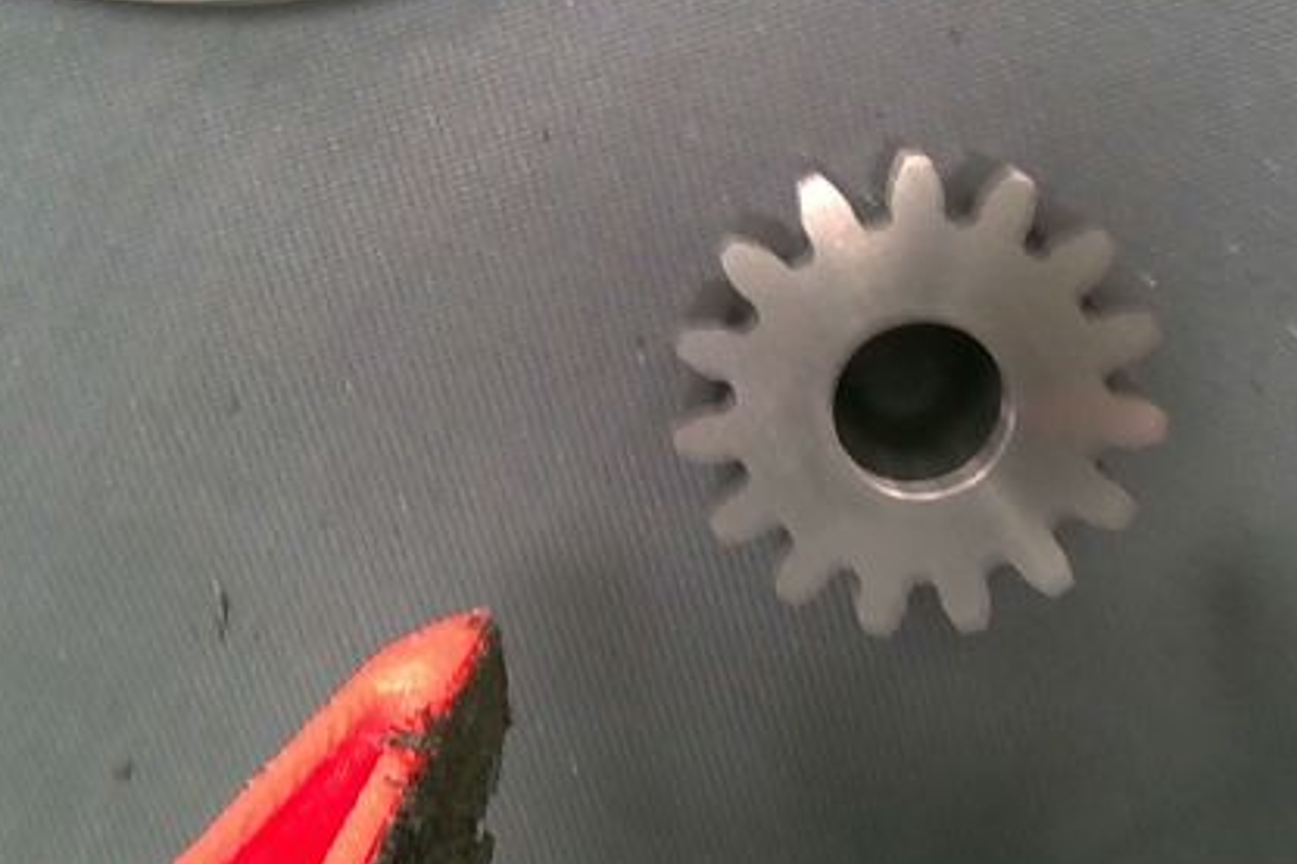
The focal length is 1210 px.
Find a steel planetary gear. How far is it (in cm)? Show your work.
Pixel: (958, 322)
Endpoints: (787, 531), (1070, 233)
Apparent size = √((1070 − 787)² + (531 − 233)²) = 411 px
Physical size ≈ 3.5 cm
Depth = focal length × physical size ÷ apparent size = 1210 × 3.5 ÷ 411 = 10.3 cm
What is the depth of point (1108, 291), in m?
0.12
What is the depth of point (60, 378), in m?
0.12
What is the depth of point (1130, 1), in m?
0.12
